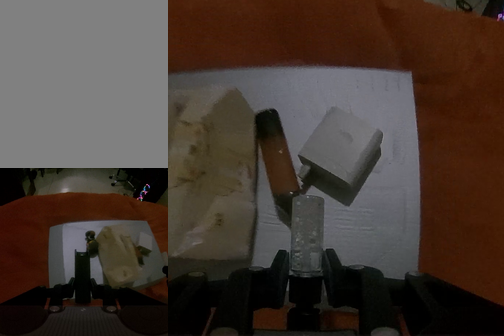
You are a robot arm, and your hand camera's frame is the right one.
Any idea how far the spot at pixel (205, 106) is from the tray at (379, 238)?

0.19 m

Any idea how far the tissue pack at (204, 179) is from the dark cap at (269, 121)?

0.10 m

Any idea how far the spot at pixel (316, 252) is from the white cube charger at (339, 153)?

0.12 m

Any idea how far the spot at pixel (492, 287) is from the orange cloth at (489, 164)?

0.15 m

Any idea how far the spot at pixel (272, 129) is from the spot at pixel (215, 8)?

0.29 m

Any idea how far the spot at pixel (501, 77) is from the spot at pixel (472, 98)?

0.08 m

Depth to the spot at pixel (472, 98), please.

0.33 m

In terms of distance from the camera, by what margin does the dark cap at (269, 121) exceed the tissue pack at (204, 179)?

0.07 m

